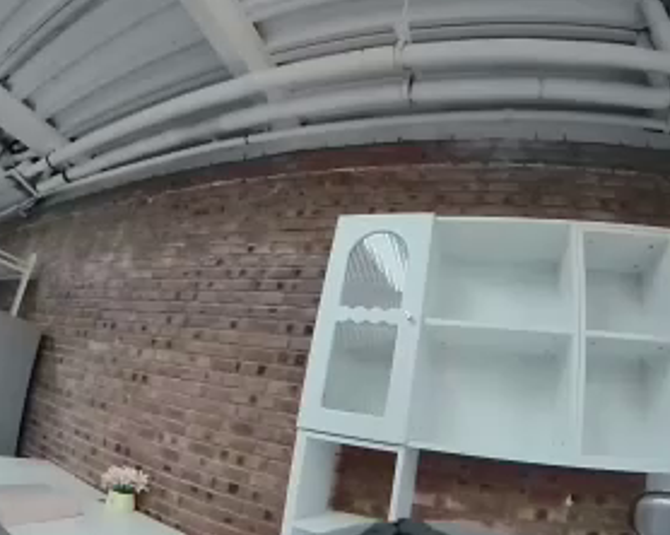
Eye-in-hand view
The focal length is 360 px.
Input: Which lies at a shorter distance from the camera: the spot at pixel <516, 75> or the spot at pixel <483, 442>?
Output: the spot at pixel <483, 442>
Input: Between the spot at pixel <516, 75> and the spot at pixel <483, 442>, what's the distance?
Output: 1307 millimeters
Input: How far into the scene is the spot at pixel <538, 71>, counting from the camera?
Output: 1180 millimeters
